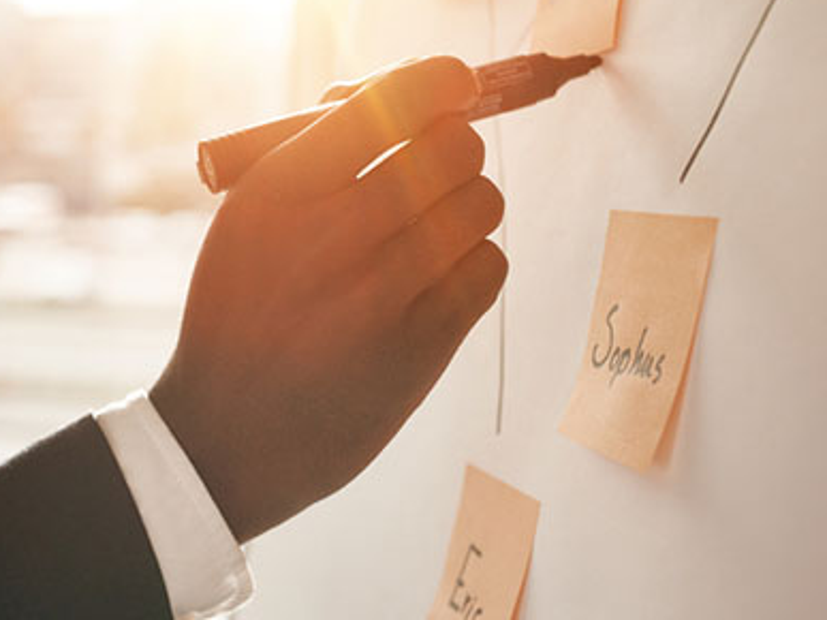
What length does the marker have?

About 5.0 inches

In the real world, how long is the yellow sticky note at x=640, y=332?

About 2.9 inches

Give me the range from the camera to the yellow sticky note at x=640, y=332.

About 13.6 inches

